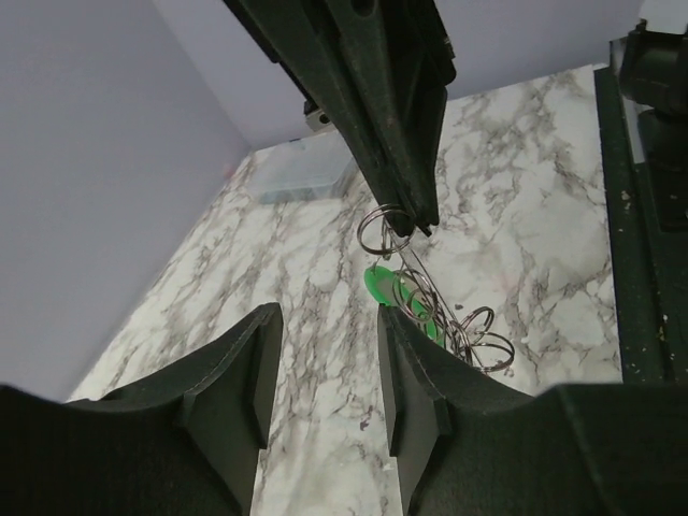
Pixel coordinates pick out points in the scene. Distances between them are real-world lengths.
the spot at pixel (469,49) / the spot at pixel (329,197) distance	0.339 m.
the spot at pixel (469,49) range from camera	0.695 m.
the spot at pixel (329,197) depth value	0.690 m.
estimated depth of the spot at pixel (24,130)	0.604 m.
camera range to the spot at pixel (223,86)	0.901 m.
